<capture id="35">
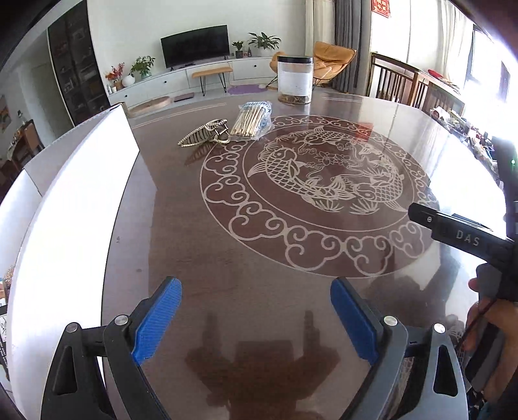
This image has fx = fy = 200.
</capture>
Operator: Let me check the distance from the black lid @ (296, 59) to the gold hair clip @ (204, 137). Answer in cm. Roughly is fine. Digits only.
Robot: 27
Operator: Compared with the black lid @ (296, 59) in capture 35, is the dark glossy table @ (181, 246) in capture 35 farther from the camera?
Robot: No
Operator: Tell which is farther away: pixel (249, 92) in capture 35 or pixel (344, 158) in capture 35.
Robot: pixel (249, 92) in capture 35
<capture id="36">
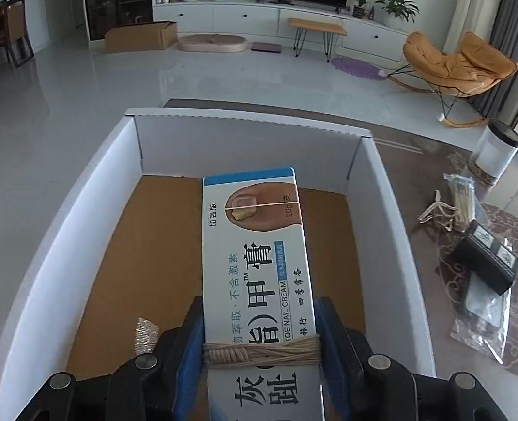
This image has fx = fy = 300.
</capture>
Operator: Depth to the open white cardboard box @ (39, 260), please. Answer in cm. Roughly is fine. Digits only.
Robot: 20
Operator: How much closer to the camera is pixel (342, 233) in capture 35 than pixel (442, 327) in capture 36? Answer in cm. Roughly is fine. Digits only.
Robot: 10
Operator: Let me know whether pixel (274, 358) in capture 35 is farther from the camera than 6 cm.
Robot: Yes
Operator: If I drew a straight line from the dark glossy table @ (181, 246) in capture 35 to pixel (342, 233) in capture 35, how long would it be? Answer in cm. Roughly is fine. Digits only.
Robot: 15
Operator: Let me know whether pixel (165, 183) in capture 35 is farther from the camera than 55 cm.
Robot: No
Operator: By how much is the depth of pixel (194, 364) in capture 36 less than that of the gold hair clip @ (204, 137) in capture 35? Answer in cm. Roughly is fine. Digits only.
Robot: 20
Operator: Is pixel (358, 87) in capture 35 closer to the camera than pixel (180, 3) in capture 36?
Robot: Yes
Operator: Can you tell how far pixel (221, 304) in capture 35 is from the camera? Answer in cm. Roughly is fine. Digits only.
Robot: 15
